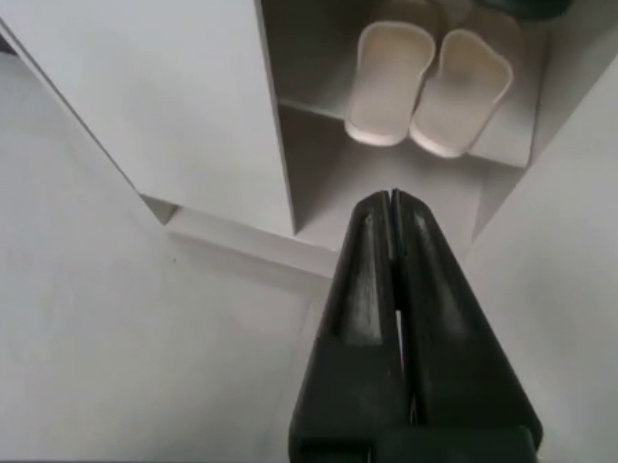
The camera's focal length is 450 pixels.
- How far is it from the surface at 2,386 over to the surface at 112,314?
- 21.6 centimetres
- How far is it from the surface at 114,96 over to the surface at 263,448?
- 61.6 centimetres
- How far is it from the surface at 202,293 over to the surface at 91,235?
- 29.7 centimetres
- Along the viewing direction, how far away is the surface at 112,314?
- 93.4 centimetres
